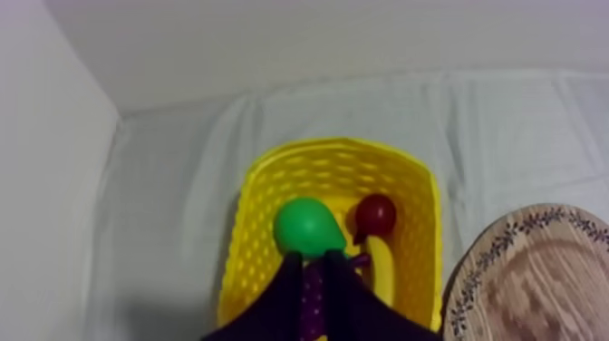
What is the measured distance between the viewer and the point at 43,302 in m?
0.33

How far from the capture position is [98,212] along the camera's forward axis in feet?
1.60

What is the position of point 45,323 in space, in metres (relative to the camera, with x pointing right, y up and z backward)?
(-0.324, -0.188, -0.321)

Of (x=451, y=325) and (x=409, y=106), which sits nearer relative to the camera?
(x=451, y=325)

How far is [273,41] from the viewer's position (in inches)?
18.86

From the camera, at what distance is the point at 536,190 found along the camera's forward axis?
415mm

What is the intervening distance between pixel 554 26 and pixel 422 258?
46.3 cm

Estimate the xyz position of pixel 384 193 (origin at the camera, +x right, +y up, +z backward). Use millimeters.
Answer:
(96, -24, -409)

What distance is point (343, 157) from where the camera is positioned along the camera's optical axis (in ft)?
1.27

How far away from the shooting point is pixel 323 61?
521 mm

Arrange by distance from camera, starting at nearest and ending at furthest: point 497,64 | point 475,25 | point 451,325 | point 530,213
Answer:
point 451,325 < point 530,213 < point 475,25 < point 497,64

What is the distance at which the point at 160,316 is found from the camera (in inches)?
15.86

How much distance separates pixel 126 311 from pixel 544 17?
77.4cm

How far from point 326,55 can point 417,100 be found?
154 millimetres

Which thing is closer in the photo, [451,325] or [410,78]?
[451,325]

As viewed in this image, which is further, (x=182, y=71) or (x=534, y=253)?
(x=182, y=71)

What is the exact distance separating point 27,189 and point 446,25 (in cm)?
61.6

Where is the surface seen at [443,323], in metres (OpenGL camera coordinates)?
(0.159, -0.170, -0.351)

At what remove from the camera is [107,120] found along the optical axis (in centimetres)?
53.5

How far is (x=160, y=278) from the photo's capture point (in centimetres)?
42.9

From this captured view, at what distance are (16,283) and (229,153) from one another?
0.35 m

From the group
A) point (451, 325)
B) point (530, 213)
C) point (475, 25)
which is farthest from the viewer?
point (475, 25)

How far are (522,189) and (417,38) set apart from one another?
0.27 meters
